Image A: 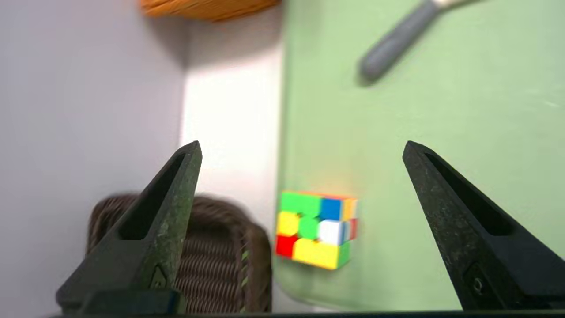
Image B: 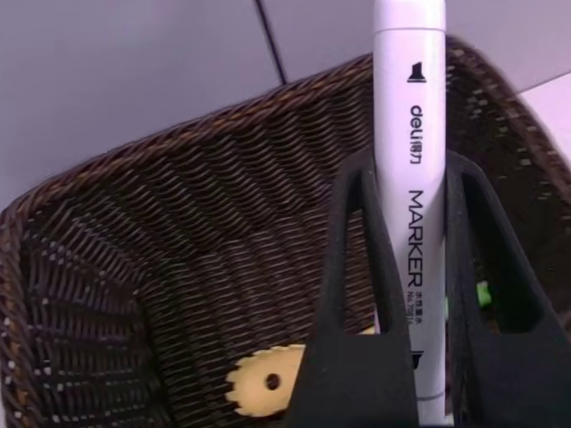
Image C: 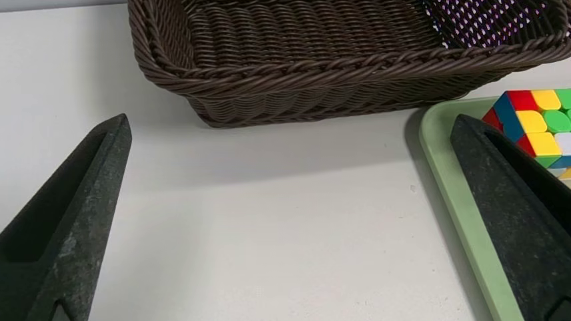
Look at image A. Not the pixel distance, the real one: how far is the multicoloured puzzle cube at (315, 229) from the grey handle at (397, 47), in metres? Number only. 0.178
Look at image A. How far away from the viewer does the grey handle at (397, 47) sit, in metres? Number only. 0.256
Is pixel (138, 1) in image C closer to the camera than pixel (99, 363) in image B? Yes.
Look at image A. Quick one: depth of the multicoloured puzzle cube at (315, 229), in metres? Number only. 0.234
